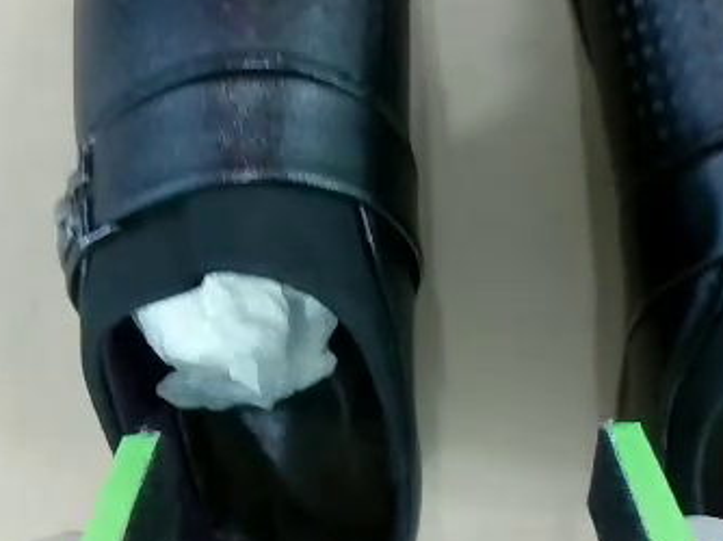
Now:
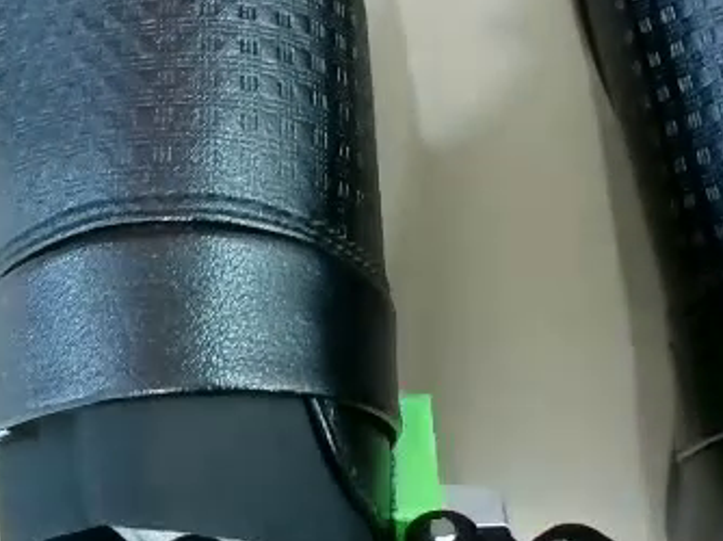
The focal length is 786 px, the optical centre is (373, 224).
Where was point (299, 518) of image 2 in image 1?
[340, 285]
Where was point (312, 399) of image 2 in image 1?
[360, 205]
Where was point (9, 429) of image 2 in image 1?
[117, 223]
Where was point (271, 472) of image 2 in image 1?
[323, 248]
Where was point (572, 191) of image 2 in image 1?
[553, 127]
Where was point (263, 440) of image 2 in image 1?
[318, 226]
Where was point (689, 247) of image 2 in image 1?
[640, 150]
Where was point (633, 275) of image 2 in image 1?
[598, 204]
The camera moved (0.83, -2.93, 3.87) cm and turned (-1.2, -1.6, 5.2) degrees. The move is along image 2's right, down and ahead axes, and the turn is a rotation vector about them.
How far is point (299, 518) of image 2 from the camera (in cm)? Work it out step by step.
Match in image 1: (340, 285)
Lens distortion: too large to triangulate
Estimated depth ≈ 9.5 cm
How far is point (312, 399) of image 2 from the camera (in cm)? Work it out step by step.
Match in image 1: (360, 205)
Lens distortion: small
Corrected for the turn = (360, 205) rotated by (1.2, 1.6, -5.2) degrees = (380, 189)
Disparity in y = 189 - 399 = -210 px
Pixels from centre = 189 - 224 = -35 px
Depth = (focal length · move down - pixels from centre · move ahead) / disparity = (786 · (-2.93) - (-35) · 3.87) / (-210) = (-2302.98 - (-135.45)) / (-210) = -2167.53 / (-210) = 10.3 cm
